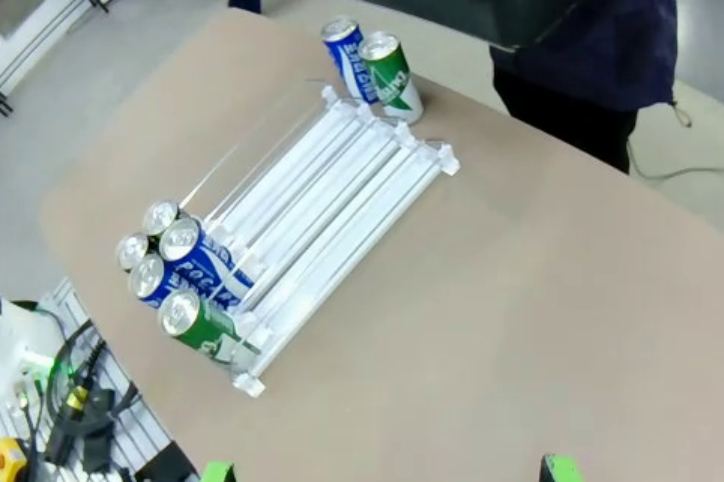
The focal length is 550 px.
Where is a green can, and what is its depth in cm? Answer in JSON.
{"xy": [188, 319], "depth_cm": 51.9}
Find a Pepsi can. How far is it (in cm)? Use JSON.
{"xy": [199, 259], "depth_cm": 57.3}
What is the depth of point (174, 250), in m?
0.559
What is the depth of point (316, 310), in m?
0.647
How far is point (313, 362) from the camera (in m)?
0.622
